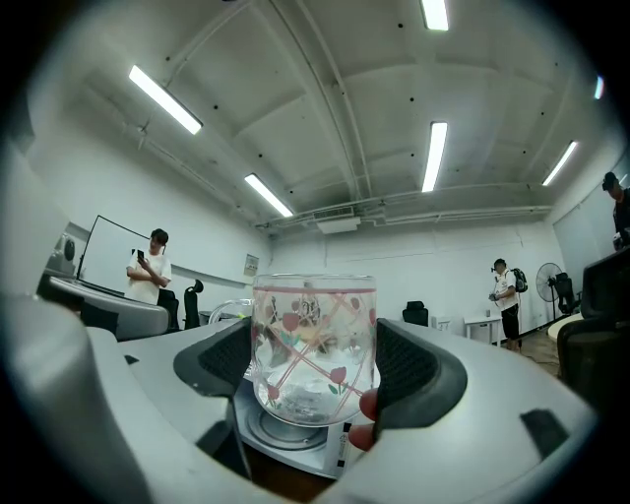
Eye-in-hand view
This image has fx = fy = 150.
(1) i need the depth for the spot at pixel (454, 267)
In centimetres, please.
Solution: 250.9
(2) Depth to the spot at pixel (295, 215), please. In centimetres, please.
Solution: 320.6
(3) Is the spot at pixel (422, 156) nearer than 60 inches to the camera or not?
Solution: No.
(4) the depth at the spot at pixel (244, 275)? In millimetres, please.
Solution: 3689
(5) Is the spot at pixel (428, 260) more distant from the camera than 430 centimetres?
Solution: No.
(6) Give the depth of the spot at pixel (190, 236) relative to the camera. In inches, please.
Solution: 97.1
